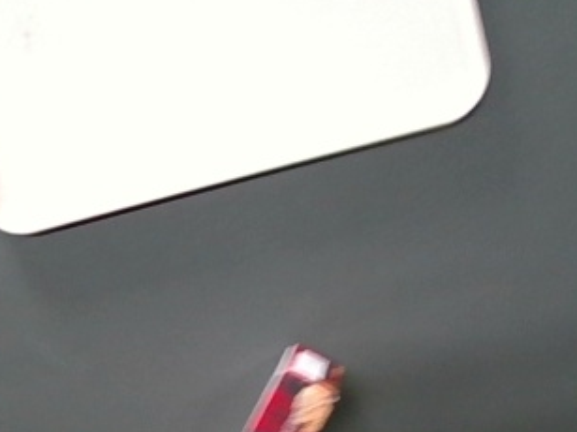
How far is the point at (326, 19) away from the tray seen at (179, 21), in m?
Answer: The distance is about 0.106 m.
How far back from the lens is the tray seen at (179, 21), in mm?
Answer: The depth is 550 mm.
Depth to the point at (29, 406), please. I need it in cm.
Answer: About 56.0 cm.
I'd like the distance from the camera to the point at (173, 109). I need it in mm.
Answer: I'd estimate 552 mm.
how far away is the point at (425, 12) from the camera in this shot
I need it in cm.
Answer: It's roughly 53.9 cm from the lens.
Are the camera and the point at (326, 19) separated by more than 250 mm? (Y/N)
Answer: Y
